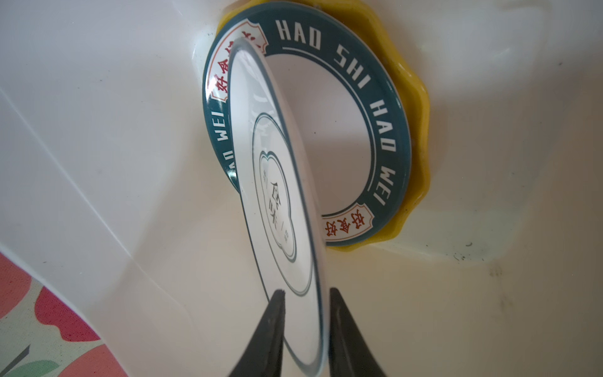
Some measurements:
(1) As the frame is displayed, does the yellow scalloped plate seen at (352, 12) sit down or up from the lettered plate seen at (331, 77)?
Solution: up
(2) Which way must the yellow scalloped plate seen at (352, 12) move, left or right in the image, to line up with the gripper?
Solution: left
(3) Which side of the jaws is the lettered plate seen at (331, 77) on in the picture, left or right?
Solution: right
